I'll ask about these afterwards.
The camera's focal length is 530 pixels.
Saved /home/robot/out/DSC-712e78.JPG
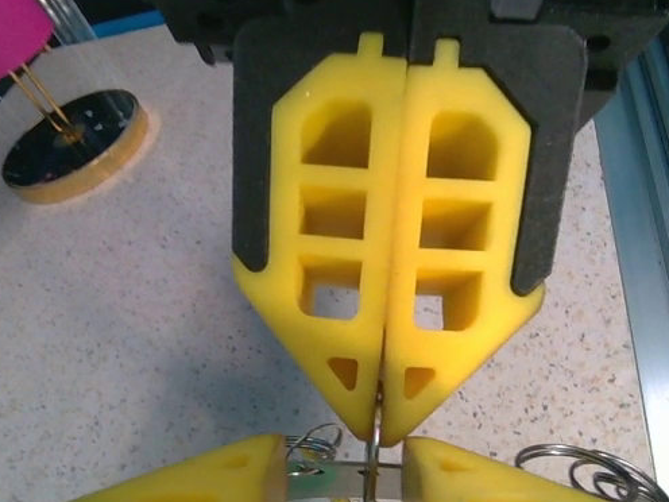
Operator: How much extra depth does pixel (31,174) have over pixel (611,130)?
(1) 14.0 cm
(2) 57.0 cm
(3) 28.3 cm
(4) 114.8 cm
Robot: (1) 14.0 cm
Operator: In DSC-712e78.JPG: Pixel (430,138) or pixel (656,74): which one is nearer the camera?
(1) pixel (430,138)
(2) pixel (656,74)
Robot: (1) pixel (430,138)
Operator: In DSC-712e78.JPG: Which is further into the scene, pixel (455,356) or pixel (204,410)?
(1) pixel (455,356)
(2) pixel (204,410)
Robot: (2) pixel (204,410)
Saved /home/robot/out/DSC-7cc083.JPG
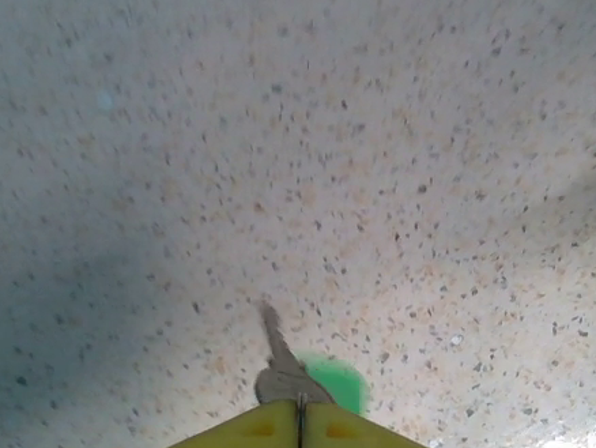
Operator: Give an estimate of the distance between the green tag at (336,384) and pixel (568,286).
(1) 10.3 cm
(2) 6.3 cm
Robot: (1) 10.3 cm
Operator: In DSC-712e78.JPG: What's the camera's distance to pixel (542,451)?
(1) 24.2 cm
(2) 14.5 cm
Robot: (1) 24.2 cm
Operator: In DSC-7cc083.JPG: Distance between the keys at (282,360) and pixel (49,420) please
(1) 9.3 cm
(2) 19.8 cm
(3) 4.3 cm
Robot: (1) 9.3 cm
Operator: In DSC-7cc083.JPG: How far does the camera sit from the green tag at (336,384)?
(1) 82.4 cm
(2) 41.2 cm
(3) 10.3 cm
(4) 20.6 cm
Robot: (4) 20.6 cm
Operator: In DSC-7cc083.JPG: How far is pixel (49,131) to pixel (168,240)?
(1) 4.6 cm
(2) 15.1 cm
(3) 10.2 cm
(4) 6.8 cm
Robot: (4) 6.8 cm
